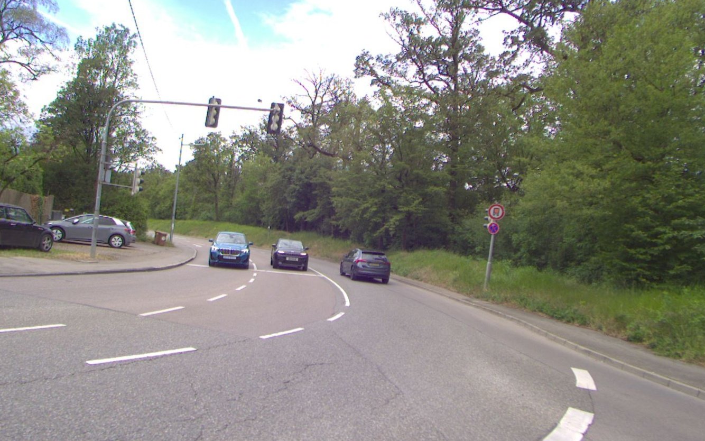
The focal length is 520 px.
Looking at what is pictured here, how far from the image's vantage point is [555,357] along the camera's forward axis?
9657 millimetres

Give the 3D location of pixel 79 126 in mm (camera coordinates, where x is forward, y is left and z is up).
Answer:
(33304, 17908, 5911)

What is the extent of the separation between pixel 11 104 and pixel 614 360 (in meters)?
32.1

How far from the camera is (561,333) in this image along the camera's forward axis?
12316 mm

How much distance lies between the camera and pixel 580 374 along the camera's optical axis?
8342mm

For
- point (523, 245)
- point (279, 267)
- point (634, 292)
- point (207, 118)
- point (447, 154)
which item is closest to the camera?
point (634, 292)

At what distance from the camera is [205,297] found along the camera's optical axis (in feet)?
38.7

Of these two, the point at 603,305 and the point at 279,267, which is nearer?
the point at 603,305

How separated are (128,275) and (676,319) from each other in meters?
13.9

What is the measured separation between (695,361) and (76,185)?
36146 mm

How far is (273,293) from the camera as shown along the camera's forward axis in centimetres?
1470

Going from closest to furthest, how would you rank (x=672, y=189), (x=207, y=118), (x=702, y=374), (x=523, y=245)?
1. (x=702, y=374)
2. (x=672, y=189)
3. (x=207, y=118)
4. (x=523, y=245)

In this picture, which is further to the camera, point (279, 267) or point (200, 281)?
point (279, 267)

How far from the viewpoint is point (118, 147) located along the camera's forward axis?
35622 millimetres

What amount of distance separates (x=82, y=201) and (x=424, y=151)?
24.5 m

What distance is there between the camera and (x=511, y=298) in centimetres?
1832

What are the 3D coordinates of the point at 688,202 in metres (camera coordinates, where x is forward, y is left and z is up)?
(14.97, -9.12, 0.45)

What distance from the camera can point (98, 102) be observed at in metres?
34.1

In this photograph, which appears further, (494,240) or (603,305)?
(494,240)

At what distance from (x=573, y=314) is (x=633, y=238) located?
3180 millimetres

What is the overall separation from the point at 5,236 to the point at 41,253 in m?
1.59

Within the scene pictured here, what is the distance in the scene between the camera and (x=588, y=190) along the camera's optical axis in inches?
586

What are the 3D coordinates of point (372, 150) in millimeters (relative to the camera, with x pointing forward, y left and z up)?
(39999, -1438, 5021)
